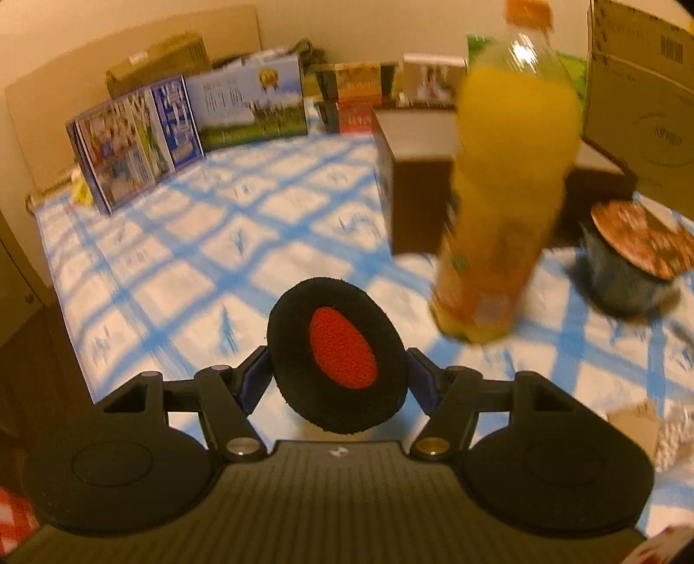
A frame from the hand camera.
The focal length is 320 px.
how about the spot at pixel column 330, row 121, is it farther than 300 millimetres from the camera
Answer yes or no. Yes
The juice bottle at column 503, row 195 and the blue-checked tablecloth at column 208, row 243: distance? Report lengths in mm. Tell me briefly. I get 371 millimetres.
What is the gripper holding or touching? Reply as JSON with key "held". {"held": "black oval object with a red center"}
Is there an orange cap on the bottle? Yes, the bottle has an orange cap.
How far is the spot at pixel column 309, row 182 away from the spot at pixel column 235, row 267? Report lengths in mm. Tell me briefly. It's about 227 millimetres.
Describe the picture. A gripper holds a black oval object with a red center over a table with a blue and white checked cloth, with a bottle of yellow-orange liquid and several boxes behind it.
